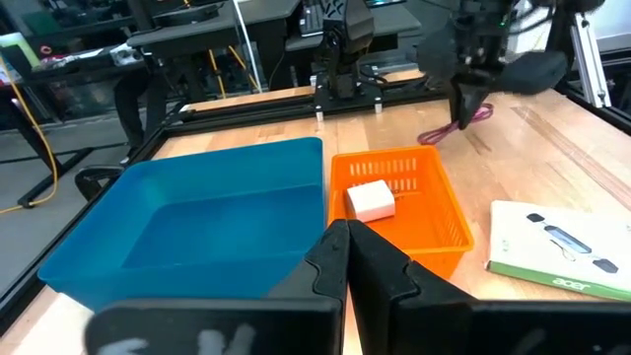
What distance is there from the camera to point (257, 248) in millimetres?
347

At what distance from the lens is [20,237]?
175.7 centimetres

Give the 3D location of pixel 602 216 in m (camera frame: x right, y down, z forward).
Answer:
(0.258, 0.032, 0.287)

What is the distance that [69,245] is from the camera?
0.30 metres

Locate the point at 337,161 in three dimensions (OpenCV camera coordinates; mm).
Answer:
(22, -22, 363)

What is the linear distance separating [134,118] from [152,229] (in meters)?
2.15

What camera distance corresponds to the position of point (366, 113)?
0.57 meters

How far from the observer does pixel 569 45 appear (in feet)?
1.68

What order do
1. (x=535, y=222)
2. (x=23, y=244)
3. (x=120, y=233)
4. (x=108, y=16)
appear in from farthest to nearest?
1. (x=108, y=16)
2. (x=23, y=244)
3. (x=120, y=233)
4. (x=535, y=222)

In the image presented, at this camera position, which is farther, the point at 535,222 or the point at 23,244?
the point at 23,244

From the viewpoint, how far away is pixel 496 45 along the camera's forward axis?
1.173 feet

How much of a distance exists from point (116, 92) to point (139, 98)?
0.16m

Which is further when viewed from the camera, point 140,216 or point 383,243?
point 140,216

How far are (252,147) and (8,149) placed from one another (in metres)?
3.58

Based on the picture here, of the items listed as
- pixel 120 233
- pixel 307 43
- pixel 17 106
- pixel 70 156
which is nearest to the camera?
pixel 120 233

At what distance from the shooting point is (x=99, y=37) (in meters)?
2.86

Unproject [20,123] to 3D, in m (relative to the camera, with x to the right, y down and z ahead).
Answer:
(-1.967, -0.378, 2.085)

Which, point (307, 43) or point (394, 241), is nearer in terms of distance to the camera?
point (394, 241)

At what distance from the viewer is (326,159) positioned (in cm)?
47.1

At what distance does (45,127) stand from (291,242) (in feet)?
13.02

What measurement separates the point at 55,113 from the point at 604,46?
4.09m

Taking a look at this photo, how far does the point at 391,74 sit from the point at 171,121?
0.46 metres

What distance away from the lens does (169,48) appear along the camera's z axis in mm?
859
